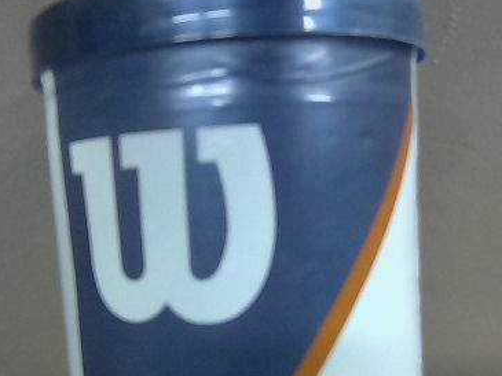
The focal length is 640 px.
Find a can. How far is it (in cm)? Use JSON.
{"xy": [233, 124], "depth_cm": 9.8}
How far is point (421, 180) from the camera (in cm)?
17.9
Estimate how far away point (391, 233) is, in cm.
10.9
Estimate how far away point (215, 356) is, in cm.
10.3
